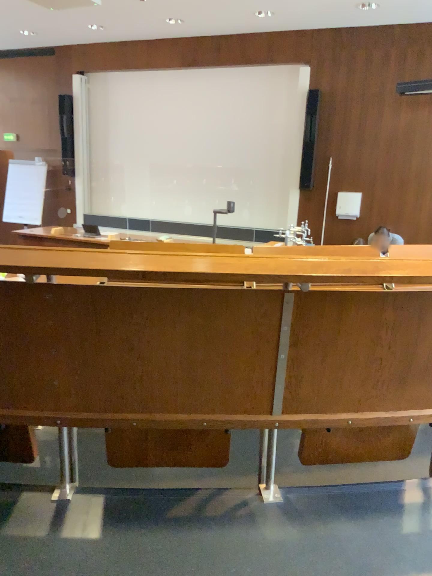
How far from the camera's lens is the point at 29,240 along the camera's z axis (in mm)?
1255

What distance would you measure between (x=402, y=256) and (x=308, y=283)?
1.00ft

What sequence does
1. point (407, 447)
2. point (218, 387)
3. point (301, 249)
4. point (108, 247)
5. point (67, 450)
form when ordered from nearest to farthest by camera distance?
point (108, 247) < point (301, 249) < point (218, 387) < point (67, 450) < point (407, 447)

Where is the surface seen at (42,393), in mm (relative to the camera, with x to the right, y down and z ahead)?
(-510, 332, 1425)

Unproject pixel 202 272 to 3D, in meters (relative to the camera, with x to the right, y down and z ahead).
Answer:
(-0.03, -0.02, 1.18)

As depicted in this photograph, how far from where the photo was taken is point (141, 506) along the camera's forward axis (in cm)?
146

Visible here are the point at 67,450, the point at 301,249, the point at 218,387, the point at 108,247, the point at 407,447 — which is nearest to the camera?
the point at 108,247

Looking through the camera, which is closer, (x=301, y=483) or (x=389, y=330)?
(x=389, y=330)

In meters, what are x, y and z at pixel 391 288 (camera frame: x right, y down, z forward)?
(0.45, 0.02, 1.24)

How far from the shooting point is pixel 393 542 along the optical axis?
1.36 m

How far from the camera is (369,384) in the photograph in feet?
4.86

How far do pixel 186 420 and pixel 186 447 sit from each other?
21cm

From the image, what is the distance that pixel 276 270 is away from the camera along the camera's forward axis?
120cm

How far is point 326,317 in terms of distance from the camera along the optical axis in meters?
1.38

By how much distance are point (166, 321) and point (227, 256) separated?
0.27 m

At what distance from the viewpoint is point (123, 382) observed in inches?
55.5

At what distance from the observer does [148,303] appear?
52.5 inches

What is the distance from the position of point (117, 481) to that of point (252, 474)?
0.55m

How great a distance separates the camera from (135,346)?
1375 millimetres

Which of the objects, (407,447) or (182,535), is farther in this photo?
(407,447)

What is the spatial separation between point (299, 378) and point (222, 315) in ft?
1.03

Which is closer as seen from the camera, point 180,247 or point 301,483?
point 180,247

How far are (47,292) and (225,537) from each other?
842mm
